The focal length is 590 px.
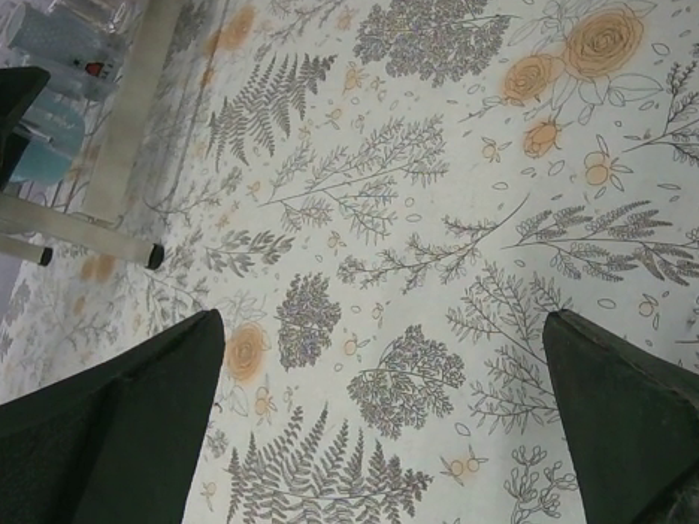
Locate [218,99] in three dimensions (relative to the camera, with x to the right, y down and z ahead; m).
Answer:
(-0.118, -0.147, 0.534)

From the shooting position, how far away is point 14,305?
2.446 ft

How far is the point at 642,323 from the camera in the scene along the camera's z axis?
233 mm

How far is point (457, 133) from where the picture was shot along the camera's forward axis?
0.328m

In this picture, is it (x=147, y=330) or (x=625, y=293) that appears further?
(x=147, y=330)

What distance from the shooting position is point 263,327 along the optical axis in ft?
1.312

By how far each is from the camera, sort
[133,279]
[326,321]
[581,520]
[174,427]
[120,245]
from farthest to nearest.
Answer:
[133,279] > [120,245] > [326,321] > [581,520] > [174,427]

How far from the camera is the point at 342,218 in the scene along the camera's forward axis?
0.375m

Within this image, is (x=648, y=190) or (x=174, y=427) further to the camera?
(x=648, y=190)

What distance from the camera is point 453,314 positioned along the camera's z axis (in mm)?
298

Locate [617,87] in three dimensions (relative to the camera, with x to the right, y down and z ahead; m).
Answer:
(0.128, -0.083, 0.268)

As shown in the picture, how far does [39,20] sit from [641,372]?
600 mm

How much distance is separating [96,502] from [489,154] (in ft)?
0.869

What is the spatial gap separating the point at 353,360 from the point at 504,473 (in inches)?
4.33

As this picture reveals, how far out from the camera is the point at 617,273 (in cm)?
24.5

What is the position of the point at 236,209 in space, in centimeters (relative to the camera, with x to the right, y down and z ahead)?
(-8.7, -4.1, 46.2)

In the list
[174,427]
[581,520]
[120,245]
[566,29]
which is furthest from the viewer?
[120,245]

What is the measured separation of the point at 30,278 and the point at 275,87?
0.445 metres

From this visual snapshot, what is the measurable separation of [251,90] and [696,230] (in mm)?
376

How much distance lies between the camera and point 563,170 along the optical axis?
0.276 meters

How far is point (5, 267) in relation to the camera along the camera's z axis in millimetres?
797

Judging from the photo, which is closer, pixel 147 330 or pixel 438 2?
pixel 438 2

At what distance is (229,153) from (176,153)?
9.2 centimetres
